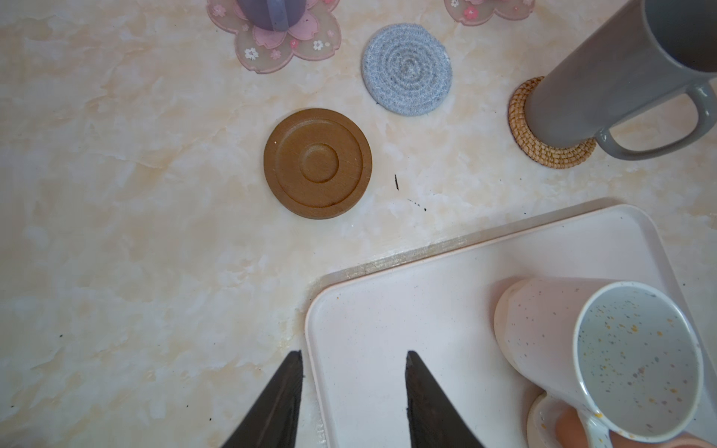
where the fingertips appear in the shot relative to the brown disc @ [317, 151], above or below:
Below.
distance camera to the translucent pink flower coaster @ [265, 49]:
281 millimeters.
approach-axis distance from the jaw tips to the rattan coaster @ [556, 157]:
218 millimeters.
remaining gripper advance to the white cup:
85 millimeters.
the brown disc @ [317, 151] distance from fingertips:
206 millimeters.
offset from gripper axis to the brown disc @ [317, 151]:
Left: 33 millimeters; up: 29 millimeters.
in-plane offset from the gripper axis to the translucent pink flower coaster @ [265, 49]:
Left: 93 millimeters; up: 121 millimeters.
